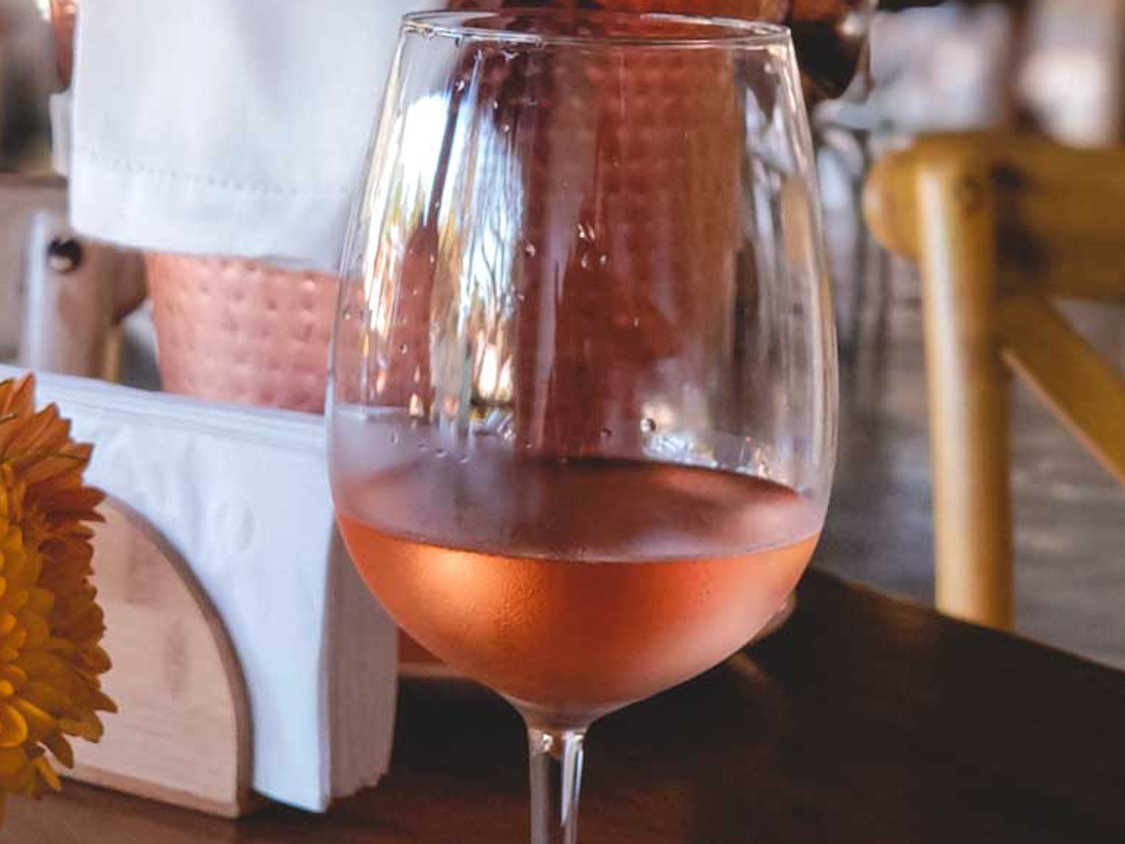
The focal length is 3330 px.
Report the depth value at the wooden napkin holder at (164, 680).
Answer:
It's roughly 74.0 centimeters from the lens.
